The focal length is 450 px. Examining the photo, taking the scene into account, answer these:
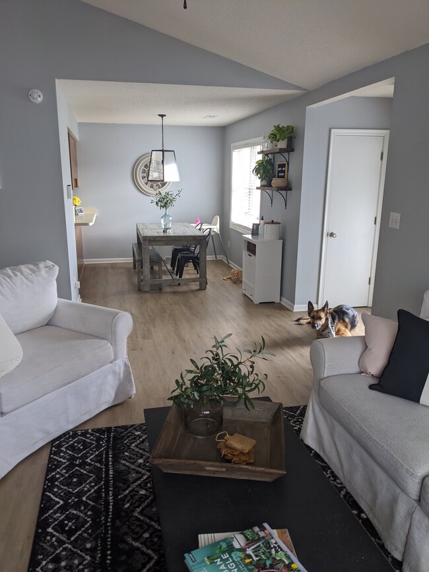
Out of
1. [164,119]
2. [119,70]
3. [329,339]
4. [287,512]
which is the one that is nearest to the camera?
[287,512]

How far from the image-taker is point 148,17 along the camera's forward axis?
3.76m

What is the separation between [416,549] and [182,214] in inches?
280

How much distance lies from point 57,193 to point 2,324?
206 cm

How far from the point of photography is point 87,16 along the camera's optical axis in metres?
3.85

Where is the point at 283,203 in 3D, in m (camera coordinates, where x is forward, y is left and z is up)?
(5.34, -0.82, 0.98)

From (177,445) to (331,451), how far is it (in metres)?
0.94

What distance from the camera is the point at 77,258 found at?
6.38 metres

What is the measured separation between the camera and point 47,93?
3.91 m

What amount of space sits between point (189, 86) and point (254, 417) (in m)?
3.34

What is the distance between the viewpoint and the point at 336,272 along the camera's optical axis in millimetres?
5137

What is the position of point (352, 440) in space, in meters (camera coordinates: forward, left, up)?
(2.14, -0.66, -0.74)

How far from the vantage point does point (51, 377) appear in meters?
2.47

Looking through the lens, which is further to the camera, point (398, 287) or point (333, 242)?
point (333, 242)

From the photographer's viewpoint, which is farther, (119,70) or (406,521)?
(119,70)

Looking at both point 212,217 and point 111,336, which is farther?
point 212,217

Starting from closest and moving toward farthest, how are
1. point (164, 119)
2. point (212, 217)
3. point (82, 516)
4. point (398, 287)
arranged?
point (82, 516) → point (398, 287) → point (164, 119) → point (212, 217)

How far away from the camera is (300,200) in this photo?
4844mm

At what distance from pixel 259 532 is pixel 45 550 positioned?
978mm

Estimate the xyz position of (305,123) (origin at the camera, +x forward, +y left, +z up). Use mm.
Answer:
(4648, -950, 1686)

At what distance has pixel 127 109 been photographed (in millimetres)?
5875

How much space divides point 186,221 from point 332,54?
16.8 ft

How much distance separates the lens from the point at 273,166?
5.46 metres
